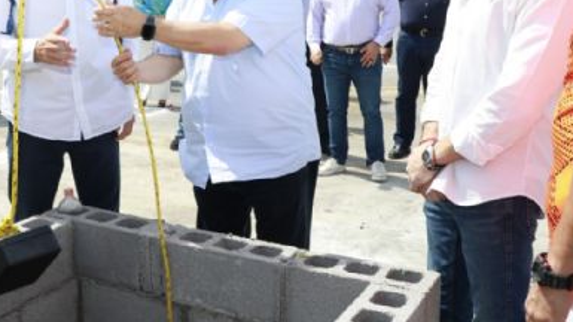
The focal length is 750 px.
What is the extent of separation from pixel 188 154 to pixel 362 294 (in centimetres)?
109

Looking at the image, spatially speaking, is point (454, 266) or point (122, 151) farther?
point (122, 151)

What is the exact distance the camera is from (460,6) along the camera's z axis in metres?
2.48

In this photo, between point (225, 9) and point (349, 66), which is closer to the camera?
point (225, 9)

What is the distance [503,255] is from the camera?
240 cm

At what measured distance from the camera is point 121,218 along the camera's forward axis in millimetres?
2929

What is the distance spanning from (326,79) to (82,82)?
3.69m

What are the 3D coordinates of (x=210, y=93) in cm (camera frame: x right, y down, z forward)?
(-30, -27, 297)

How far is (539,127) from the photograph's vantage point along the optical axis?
2380 millimetres

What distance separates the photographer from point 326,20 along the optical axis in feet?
21.8

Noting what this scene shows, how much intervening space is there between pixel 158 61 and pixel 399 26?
4.11 metres

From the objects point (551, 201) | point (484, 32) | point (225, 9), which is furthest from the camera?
point (225, 9)

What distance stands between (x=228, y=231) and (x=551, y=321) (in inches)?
68.6

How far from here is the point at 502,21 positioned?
228 cm

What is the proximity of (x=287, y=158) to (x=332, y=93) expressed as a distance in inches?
144

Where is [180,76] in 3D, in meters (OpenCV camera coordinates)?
(-1.73, -1.37, 12.10)

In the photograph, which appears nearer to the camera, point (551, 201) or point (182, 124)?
point (551, 201)

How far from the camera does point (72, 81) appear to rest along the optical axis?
3.16 meters

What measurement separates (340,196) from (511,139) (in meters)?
3.66

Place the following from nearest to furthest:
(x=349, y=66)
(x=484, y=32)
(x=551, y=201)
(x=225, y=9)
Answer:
(x=551, y=201), (x=484, y=32), (x=225, y=9), (x=349, y=66)

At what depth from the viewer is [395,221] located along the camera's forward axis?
17.6ft

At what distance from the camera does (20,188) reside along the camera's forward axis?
3.30 meters

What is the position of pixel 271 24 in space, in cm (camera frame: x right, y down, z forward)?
(-6, -52, 283)
